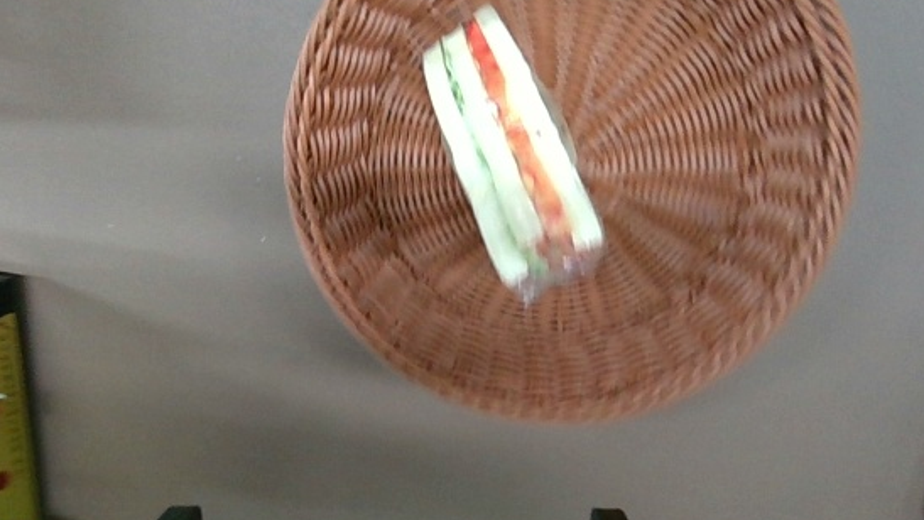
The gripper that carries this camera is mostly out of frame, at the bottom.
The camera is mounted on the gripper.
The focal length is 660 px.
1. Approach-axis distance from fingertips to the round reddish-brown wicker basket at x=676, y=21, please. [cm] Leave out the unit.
21.3
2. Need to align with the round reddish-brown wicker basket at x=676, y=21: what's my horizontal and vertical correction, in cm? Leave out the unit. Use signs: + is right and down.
[13.3, -17.1]
